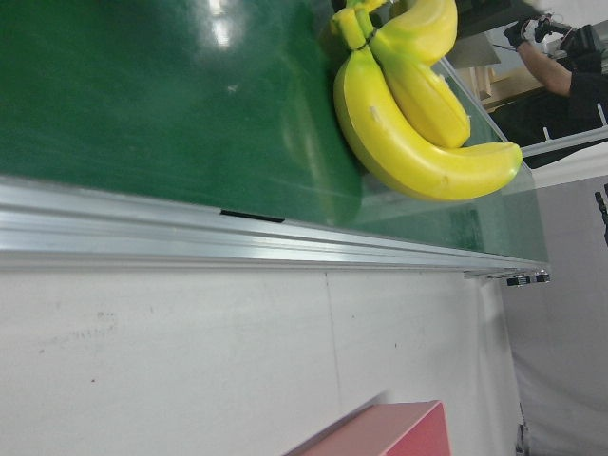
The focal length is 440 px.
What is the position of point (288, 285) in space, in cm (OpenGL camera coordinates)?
(-2.2, -7.4, -56.2)

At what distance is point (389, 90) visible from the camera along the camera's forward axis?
11.84 inches

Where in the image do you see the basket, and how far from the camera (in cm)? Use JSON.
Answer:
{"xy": [381, 432], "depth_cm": 54.7}

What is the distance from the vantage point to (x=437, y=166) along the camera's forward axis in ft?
0.995

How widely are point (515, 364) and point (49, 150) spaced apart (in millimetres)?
1714

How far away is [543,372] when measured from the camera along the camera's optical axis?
4.906ft

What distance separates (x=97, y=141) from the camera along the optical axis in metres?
0.148

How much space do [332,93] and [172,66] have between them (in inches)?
5.56

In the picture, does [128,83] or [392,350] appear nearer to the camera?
[128,83]

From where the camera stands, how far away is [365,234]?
0.304 m

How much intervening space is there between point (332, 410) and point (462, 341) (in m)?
0.644

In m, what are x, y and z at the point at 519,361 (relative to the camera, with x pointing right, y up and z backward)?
(0.753, -0.471, -1.544)

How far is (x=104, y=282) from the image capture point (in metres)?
0.357

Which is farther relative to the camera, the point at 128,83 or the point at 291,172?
the point at 291,172

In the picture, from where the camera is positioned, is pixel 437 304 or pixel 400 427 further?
pixel 437 304

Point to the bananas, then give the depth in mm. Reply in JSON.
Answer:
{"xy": [408, 123], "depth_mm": 307}

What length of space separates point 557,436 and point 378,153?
160.7 cm

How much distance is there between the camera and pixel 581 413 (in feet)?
4.684

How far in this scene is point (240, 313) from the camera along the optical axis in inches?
18.99

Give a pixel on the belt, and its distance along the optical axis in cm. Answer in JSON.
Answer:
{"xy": [142, 94], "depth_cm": 16.6}
